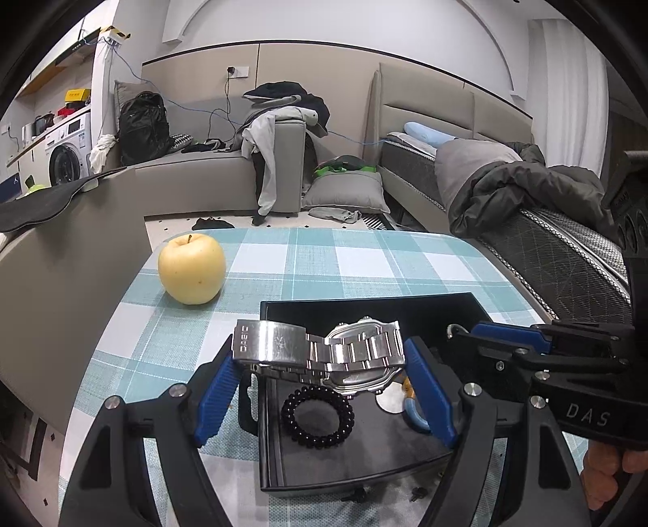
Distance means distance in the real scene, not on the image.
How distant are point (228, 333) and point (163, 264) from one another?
0.09m

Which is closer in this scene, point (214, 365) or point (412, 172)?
point (214, 365)

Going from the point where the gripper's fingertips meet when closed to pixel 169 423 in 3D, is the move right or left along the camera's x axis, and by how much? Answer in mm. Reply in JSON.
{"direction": "left", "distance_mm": 45}

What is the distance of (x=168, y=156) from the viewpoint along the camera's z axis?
112.0 cm

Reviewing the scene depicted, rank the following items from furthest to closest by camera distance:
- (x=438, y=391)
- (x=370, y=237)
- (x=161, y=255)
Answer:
(x=370, y=237), (x=161, y=255), (x=438, y=391)

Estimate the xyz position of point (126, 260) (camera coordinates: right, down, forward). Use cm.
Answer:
(-30.0, -2.5, 29.3)

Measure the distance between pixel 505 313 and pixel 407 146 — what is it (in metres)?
1.25

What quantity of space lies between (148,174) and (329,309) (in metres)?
1.39

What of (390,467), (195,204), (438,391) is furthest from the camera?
(195,204)

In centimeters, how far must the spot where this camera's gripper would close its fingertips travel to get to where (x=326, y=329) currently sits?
5.1

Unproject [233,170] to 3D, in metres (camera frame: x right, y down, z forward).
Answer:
(-0.436, -0.519, 1.081)

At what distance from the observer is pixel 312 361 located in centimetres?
11.0

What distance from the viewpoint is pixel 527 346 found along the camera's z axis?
9.0cm

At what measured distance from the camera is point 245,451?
0.452 feet

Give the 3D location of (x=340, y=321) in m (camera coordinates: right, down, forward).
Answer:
(0.012, 0.033, 0.179)

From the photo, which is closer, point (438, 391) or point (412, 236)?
point (438, 391)

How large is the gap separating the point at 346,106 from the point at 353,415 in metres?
1.93

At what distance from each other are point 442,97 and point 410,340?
211.0cm

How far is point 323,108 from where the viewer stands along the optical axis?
1173mm

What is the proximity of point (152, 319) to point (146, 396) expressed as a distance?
0.10m

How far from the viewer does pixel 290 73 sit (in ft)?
4.41

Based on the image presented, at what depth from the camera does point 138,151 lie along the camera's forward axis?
0.99 meters

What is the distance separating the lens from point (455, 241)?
1.482ft

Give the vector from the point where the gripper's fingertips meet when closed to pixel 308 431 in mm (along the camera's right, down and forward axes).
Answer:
(-11, 77, 25)

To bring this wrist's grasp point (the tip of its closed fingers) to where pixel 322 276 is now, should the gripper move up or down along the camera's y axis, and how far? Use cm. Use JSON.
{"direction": "up", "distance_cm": 3.5}

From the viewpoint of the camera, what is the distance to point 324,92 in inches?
57.16

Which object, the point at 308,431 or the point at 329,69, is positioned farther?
the point at 329,69
